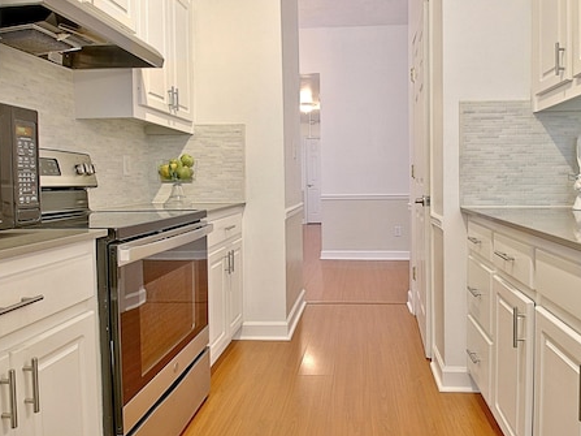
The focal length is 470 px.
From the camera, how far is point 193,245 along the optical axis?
212 centimetres

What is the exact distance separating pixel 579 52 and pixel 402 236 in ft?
14.4

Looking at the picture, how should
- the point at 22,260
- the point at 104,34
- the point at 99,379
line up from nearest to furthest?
the point at 22,260 < the point at 99,379 < the point at 104,34

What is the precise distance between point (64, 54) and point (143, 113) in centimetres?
46

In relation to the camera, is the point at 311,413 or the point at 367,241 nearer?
the point at 311,413

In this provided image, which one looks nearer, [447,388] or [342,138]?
[447,388]

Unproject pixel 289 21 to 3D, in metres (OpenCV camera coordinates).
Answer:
(-0.01, -1.40, 3.31)

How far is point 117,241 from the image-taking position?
1522 millimetres

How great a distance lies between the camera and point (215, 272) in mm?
2625

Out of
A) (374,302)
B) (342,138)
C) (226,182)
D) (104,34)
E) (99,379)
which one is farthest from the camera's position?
(342,138)

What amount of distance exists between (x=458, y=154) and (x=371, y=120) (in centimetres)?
384

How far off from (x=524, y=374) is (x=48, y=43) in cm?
200

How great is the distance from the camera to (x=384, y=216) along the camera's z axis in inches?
235

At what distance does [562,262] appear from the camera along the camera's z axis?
1.17 metres

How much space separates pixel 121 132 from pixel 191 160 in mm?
421

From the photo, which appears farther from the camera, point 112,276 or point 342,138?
point 342,138

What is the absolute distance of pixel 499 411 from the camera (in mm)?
1696

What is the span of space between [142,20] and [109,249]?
4.60 feet

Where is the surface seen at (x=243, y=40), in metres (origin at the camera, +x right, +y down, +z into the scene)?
(-0.30, -1.14, 3.02)

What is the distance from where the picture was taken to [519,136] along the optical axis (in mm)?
2148

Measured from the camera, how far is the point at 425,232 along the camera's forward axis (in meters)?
2.74

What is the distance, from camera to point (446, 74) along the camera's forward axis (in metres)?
2.18

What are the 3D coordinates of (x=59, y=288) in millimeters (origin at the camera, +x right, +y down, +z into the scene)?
(-598, 180, 1310)
